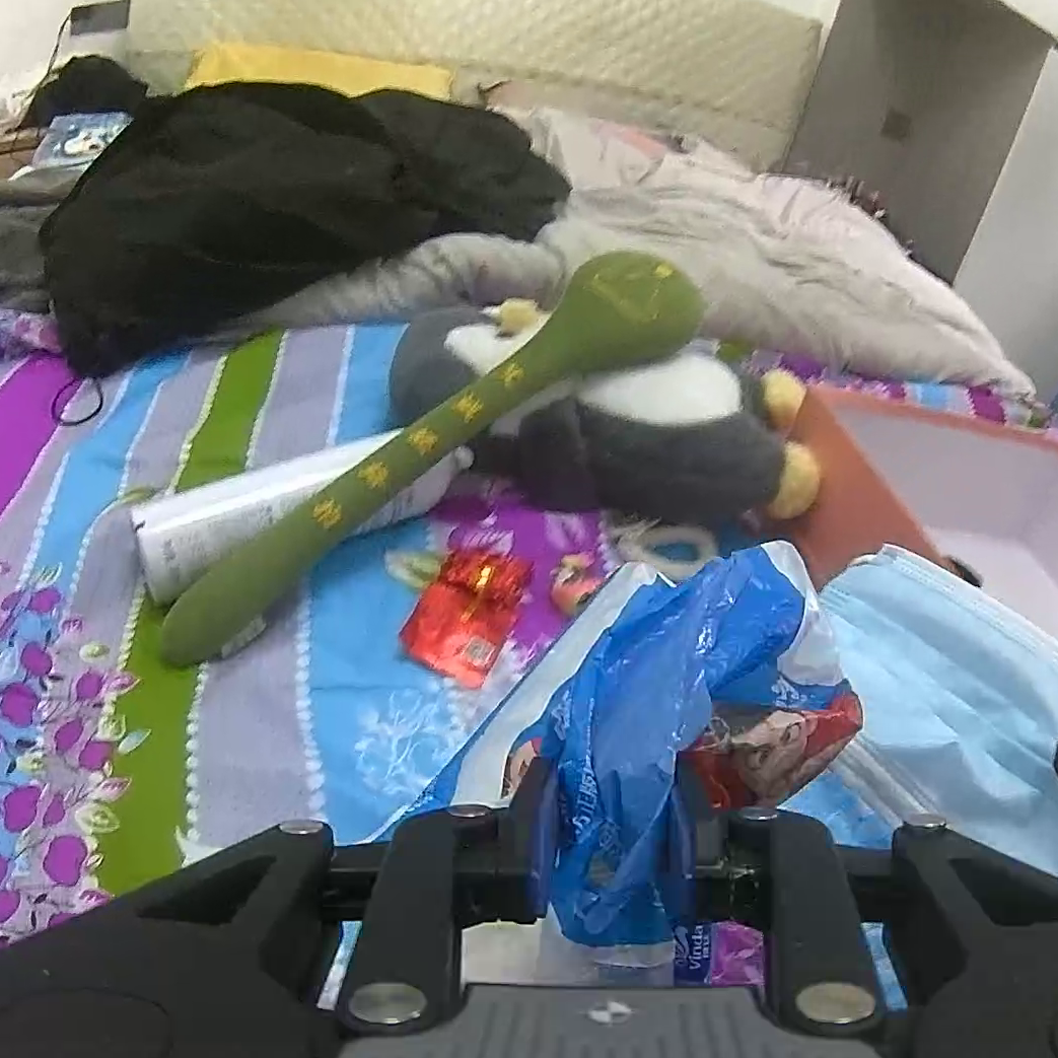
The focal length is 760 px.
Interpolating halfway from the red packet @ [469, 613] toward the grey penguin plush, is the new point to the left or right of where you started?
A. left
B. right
B.
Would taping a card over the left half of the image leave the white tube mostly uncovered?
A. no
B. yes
A.
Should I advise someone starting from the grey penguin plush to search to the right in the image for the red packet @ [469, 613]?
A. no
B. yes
A.
